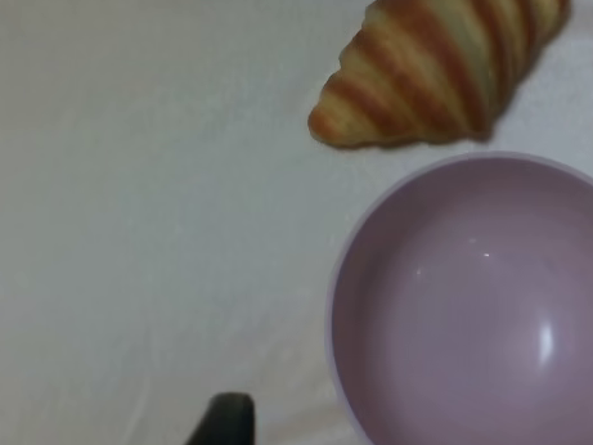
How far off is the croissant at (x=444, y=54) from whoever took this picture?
That's 0.363 meters.

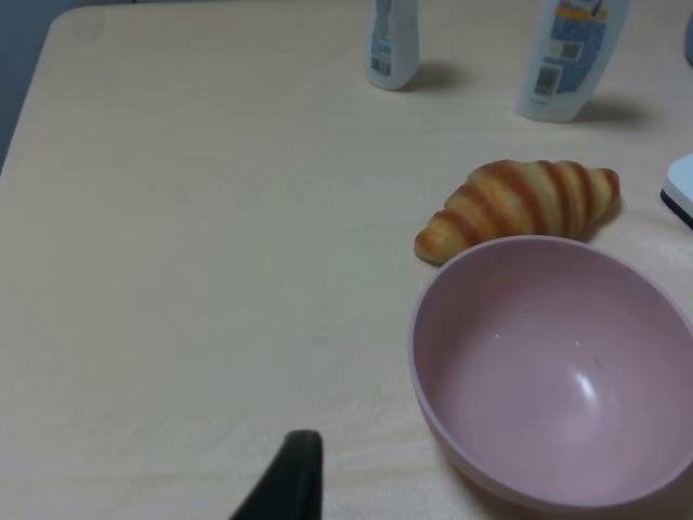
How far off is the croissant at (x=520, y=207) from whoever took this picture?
That's 0.411 meters.

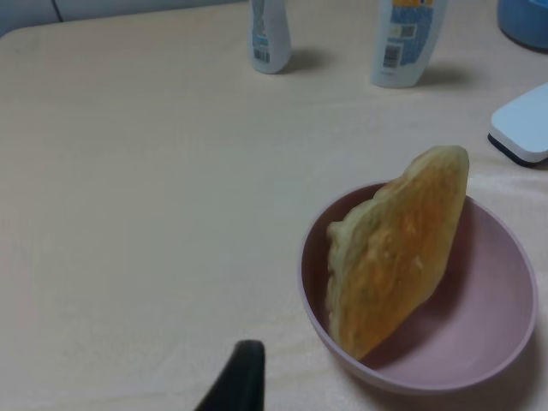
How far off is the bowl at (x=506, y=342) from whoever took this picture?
That's 0.305 meters.

